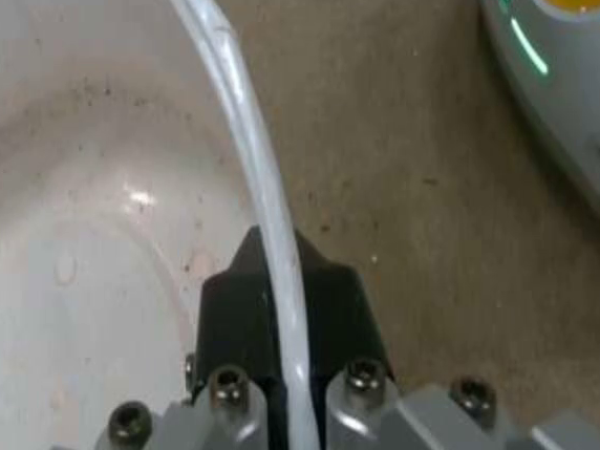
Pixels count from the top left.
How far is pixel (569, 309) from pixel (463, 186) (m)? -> about 0.18 m
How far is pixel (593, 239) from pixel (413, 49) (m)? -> about 0.31 m
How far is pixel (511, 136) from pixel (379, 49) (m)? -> about 0.22 m
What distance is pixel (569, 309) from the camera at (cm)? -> about 70 cm
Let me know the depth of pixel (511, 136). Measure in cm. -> about 75 cm
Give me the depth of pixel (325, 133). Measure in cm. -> about 85 cm
